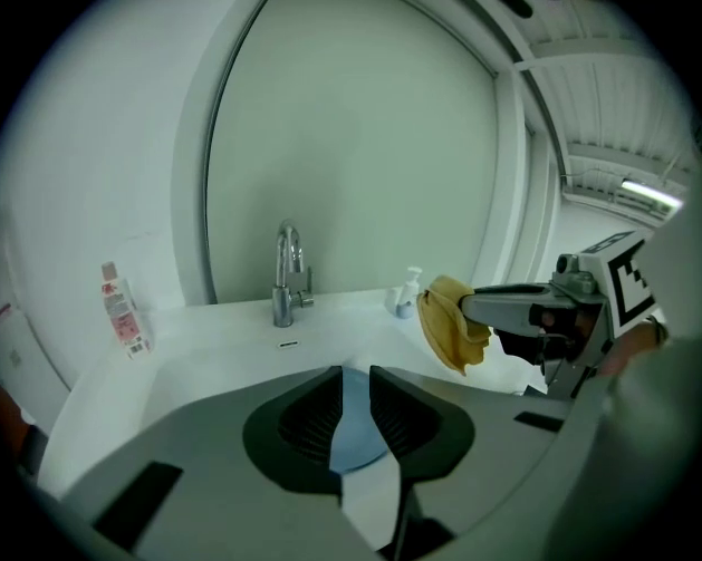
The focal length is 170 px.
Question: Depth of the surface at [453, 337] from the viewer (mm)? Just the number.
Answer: 153

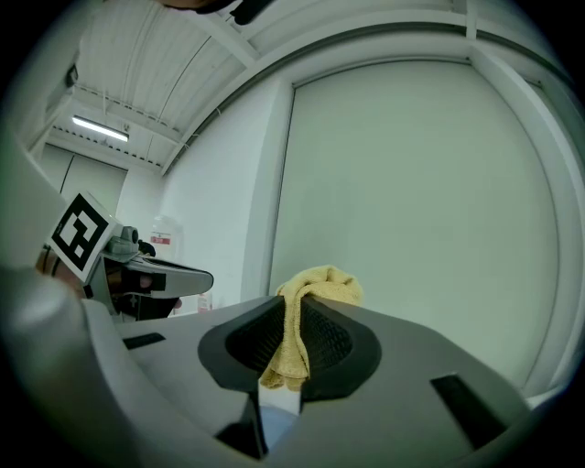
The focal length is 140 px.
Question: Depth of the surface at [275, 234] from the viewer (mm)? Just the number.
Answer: 756

